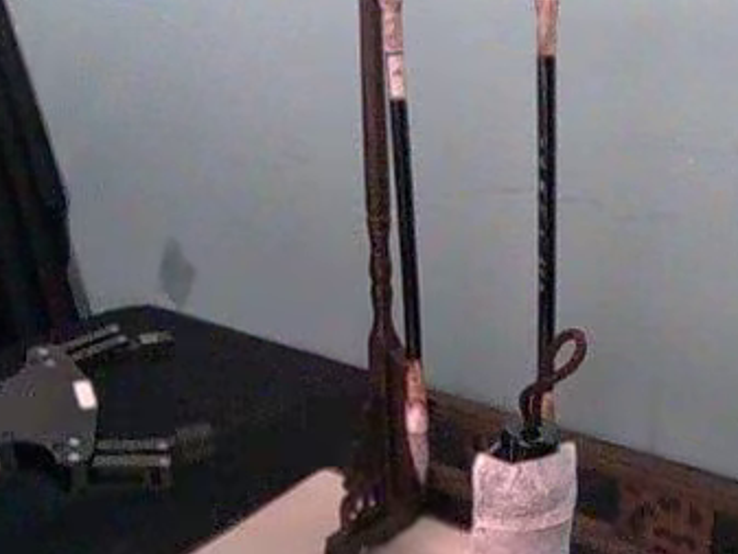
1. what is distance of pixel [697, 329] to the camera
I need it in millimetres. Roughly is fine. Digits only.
551
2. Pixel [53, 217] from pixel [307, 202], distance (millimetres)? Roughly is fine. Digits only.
428
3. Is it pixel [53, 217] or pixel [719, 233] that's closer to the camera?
pixel [719, 233]
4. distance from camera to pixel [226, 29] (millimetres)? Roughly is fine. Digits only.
776
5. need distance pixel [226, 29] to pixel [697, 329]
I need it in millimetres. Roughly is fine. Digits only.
473
